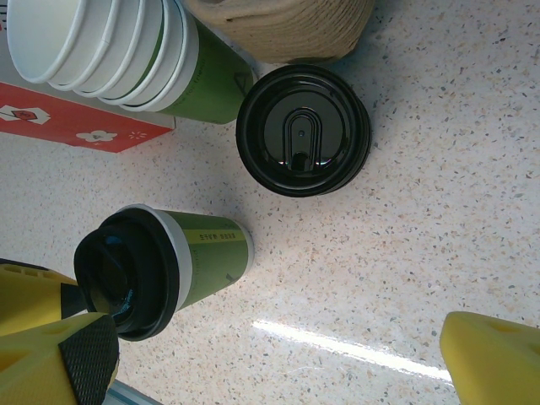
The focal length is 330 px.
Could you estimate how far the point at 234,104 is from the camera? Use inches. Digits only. 11.2
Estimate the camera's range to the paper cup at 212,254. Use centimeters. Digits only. 25.0
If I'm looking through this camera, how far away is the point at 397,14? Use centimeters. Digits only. 24.8
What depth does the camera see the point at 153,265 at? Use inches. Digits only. 8.3
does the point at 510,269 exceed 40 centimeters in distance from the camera nope
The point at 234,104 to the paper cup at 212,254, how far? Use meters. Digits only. 0.130
